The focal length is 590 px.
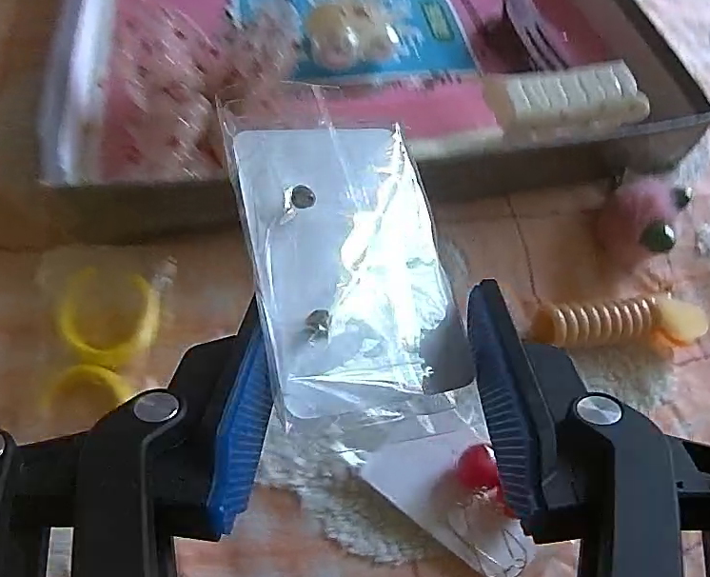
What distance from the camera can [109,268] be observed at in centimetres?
20.6

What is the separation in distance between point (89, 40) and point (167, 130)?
3.65 inches

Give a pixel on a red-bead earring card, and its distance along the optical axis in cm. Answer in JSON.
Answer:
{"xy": [463, 497], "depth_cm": 19.1}

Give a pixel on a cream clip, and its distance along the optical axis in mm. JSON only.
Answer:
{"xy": [566, 99], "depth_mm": 232}

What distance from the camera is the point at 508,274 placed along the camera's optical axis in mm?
236

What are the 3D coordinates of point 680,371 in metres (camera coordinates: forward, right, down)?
(0.230, 0.141, 0.043)

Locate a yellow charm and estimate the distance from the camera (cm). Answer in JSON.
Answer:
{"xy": [352, 28], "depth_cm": 24.9}

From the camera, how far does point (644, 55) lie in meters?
0.282

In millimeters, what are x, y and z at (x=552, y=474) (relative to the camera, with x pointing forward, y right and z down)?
(74, 26, 26)

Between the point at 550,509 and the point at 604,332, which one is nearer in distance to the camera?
the point at 550,509

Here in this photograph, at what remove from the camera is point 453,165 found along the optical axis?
21.4 cm

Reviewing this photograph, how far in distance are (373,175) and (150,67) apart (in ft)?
0.477

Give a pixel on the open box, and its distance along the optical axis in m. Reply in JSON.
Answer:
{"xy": [652, 70], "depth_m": 0.278}

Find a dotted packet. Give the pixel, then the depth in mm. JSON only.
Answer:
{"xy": [171, 85], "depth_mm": 219}

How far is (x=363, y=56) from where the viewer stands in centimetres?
26.2

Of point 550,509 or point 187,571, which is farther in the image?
point 187,571

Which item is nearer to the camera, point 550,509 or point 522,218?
point 550,509

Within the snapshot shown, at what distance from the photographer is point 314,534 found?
7.30 inches

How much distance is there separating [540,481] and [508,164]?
172mm

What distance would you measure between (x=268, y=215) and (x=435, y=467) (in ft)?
0.400

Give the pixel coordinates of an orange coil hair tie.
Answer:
(604,318)

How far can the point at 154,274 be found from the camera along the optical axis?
8.21 inches

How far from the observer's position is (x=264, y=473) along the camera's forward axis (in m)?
0.191
